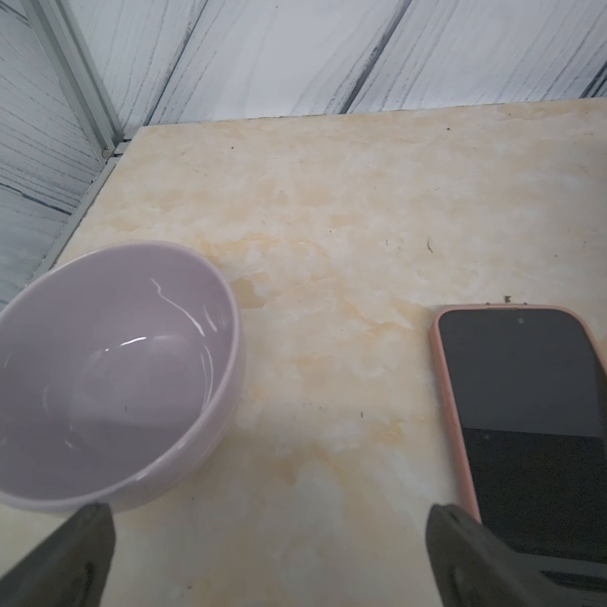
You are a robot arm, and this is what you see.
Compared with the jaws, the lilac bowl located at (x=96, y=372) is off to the left.
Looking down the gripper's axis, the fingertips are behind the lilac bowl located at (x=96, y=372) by 0.094 m.
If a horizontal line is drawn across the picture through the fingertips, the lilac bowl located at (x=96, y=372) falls above it.
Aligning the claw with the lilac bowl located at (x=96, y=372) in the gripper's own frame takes 0.089 m to the left and 0.022 m down.
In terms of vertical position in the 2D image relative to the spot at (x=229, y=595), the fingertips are further up.
